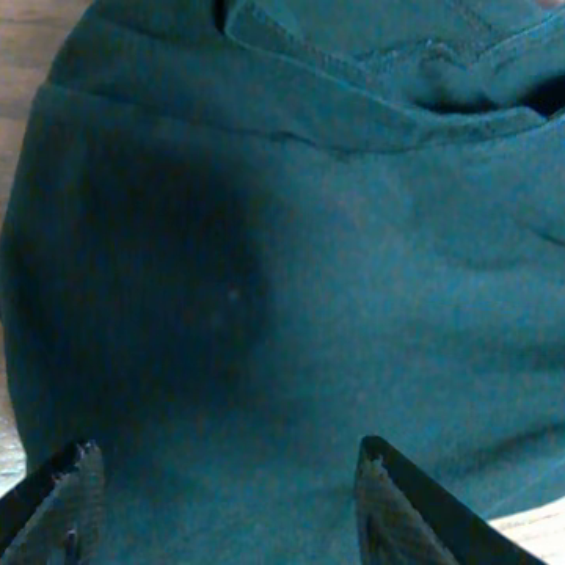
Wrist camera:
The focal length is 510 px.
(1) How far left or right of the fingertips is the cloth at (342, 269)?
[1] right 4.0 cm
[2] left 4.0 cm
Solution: 1
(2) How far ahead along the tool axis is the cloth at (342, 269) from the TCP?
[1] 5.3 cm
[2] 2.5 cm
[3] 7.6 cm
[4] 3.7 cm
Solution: 3
